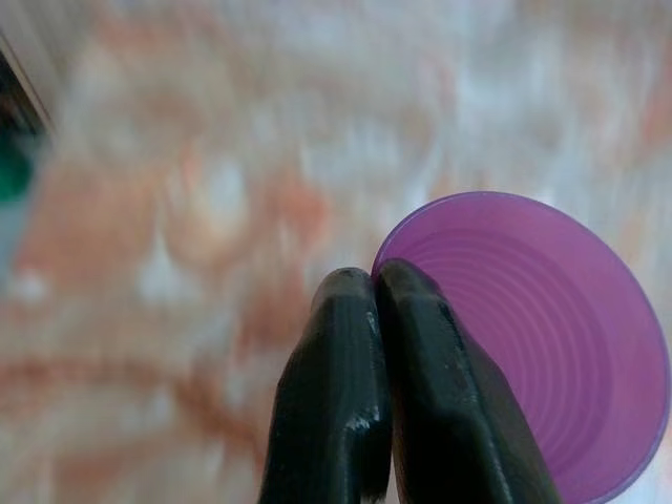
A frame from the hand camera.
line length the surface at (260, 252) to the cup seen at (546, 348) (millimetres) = 169
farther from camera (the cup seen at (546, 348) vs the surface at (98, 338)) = surface at (98, 338)
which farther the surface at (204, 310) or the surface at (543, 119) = surface at (543, 119)
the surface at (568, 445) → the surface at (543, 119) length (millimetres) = 332
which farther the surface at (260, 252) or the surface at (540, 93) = surface at (540, 93)
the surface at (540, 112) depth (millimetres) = 384
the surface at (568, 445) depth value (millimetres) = 117
